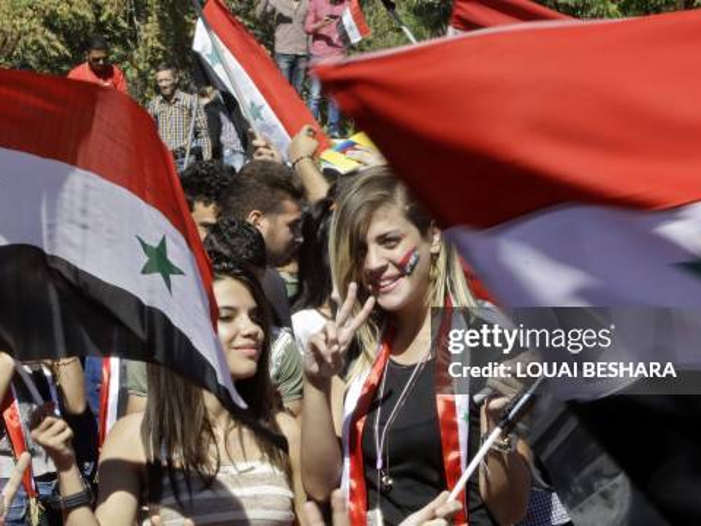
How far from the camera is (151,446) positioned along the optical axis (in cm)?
495

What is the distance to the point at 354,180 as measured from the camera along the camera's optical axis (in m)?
5.41

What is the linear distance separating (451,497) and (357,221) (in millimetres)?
1029

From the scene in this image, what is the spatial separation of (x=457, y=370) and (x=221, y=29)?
5.14 m

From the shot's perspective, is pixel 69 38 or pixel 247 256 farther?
pixel 69 38

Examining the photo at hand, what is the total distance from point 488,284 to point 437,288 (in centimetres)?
156

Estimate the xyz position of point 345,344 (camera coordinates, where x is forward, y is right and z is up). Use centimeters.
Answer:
(485, -1, -22)

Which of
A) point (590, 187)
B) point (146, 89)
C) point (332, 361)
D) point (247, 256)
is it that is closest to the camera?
point (590, 187)

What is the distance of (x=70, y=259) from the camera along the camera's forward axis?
16.6ft

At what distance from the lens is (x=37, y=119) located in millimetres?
5062

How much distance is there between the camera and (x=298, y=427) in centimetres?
524

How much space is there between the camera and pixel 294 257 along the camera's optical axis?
25.0 ft

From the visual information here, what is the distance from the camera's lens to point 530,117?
357 centimetres

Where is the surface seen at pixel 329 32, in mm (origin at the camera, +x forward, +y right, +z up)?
(15586, -182, 1975)

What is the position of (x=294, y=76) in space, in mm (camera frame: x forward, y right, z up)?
(16734, -518, 1716)

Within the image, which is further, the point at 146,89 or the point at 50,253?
the point at 146,89

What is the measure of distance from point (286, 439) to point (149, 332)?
1.67ft

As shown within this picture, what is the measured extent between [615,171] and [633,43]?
0.27 metres

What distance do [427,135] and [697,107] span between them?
537 mm

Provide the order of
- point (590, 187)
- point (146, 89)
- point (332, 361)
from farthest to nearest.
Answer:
point (146, 89), point (332, 361), point (590, 187)

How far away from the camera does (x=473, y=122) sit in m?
3.59

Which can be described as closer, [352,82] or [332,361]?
[352,82]

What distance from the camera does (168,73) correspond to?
16.2 metres
